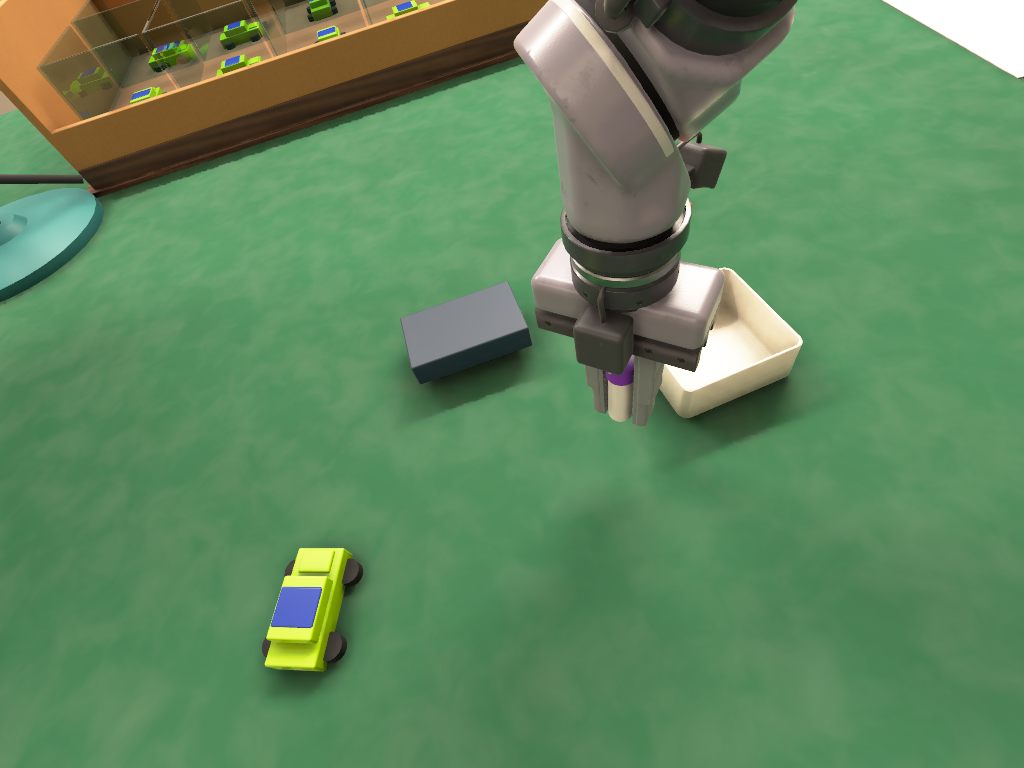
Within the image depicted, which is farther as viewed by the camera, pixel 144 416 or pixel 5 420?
pixel 5 420

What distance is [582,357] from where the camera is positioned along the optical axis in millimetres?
325

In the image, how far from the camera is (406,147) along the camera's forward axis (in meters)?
0.891

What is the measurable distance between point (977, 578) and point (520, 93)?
93.0 centimetres

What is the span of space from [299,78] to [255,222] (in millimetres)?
326

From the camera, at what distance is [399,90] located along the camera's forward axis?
1.007 m

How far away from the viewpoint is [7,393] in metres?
0.699

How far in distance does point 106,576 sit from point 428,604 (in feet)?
1.110

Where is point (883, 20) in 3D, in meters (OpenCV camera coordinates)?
(0.616, -0.603, 0.847)

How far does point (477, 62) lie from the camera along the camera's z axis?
3.334ft

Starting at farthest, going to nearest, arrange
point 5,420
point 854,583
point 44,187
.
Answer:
point 44,187, point 5,420, point 854,583

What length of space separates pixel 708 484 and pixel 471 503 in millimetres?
214

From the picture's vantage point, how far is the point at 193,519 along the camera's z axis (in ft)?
1.724

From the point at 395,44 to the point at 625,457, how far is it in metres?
0.909

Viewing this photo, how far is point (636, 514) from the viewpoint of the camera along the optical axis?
1.460 feet

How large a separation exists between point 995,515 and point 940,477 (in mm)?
41

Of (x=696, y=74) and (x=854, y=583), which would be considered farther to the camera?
(x=854, y=583)

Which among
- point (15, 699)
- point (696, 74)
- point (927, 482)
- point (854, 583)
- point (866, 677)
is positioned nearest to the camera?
point (696, 74)

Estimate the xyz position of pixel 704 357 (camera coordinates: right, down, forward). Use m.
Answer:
(0.197, -0.027, 0.523)

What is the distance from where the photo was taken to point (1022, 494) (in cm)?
39.9

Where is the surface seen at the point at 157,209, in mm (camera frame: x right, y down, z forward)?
(-642, -316, 926)

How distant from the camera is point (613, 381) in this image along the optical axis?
384mm

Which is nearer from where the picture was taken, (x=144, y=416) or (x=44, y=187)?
(x=144, y=416)
